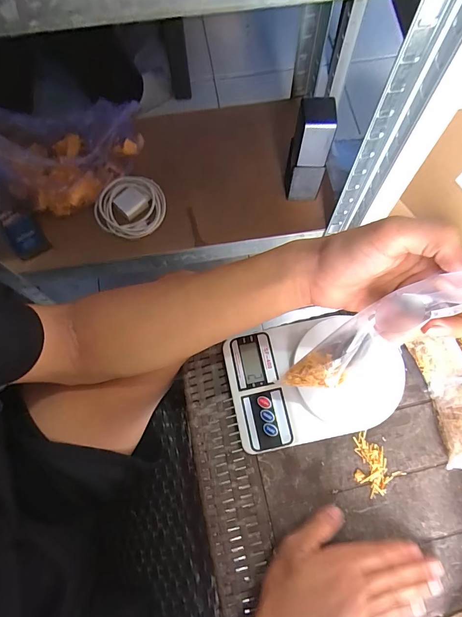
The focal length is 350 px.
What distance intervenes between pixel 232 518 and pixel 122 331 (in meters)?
0.220

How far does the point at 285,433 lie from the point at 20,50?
1.339 m

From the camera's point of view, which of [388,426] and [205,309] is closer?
[205,309]

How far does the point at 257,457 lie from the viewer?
357 mm

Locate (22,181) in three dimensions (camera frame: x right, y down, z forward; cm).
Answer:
(-33.3, -19.8, 59.9)

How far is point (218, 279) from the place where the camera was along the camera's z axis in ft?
0.950

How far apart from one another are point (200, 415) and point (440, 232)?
0.940ft

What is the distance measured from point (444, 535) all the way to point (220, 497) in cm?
23.2

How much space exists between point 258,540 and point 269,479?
0.060m

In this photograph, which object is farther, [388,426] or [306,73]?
[306,73]

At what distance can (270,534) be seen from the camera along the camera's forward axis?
0.330 m

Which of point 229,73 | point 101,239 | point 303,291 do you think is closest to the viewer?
point 303,291

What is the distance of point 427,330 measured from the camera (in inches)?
8.59

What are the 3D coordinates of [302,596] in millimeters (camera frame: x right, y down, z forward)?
(62, 249, 271)

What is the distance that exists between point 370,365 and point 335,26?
542 millimetres

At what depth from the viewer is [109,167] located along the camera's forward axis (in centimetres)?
63.7

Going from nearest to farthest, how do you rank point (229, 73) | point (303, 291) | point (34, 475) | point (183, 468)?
point (303, 291), point (34, 475), point (183, 468), point (229, 73)

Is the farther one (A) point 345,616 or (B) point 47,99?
(B) point 47,99

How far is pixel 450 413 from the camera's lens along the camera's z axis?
1.138ft

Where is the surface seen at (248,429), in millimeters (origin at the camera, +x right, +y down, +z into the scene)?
(19, 130, 354)

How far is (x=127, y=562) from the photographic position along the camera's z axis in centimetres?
44.7

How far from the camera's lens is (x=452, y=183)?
23.83 inches

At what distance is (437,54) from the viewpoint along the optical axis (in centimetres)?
35.6
